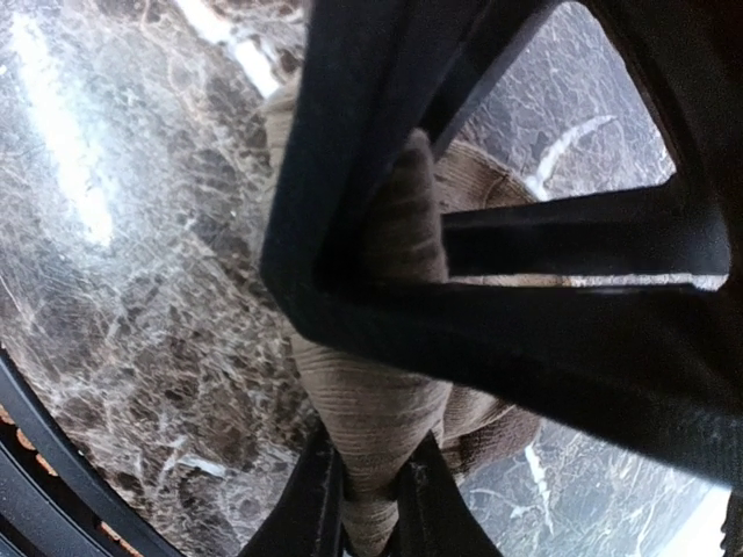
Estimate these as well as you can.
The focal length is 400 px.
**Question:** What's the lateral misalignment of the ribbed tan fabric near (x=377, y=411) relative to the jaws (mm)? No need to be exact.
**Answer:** right by 2 millimeters

